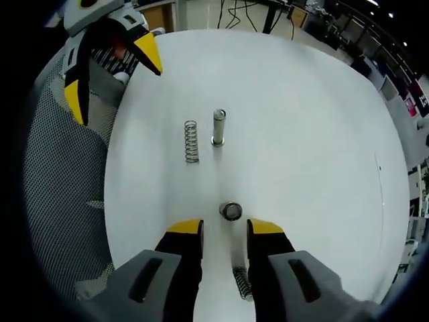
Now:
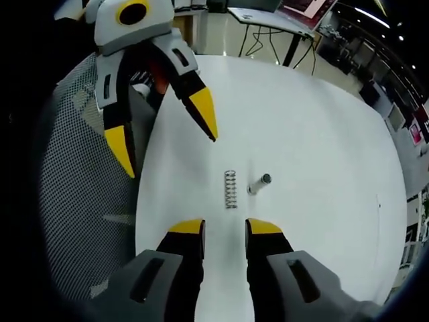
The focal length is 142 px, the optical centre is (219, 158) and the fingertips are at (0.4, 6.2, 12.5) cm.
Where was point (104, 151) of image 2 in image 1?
[75, 132]
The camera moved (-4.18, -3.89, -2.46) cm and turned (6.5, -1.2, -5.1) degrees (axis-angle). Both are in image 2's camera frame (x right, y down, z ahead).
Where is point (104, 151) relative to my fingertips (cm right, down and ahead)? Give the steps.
Same point in image 1: (75, 132)
Lens distortion: too large to triangulate
Depth: about 15.9 cm
Right of the camera: about -17.1 cm
Down from the camera: about -1.0 cm
Offset = (right, down, depth) - fingertips = (-17.1, -1.0, 15.9) - (0.4, 6.2, 12.5) = (-17.5, -7.2, 3.4) cm
Would closing now pinch that exact spot? no
